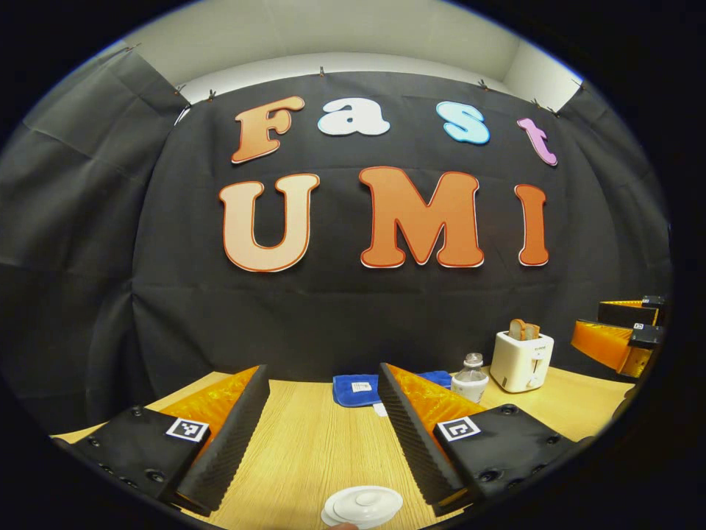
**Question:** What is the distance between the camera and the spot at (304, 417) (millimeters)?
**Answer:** 426

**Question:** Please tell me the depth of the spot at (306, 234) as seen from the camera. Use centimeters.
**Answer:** 62.9

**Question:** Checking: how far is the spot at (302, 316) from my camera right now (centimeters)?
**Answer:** 62.2

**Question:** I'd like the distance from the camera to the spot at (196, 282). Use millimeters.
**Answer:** 585

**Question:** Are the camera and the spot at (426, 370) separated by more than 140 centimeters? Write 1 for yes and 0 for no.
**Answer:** 0

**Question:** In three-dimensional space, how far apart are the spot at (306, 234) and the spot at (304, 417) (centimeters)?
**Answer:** 53.5

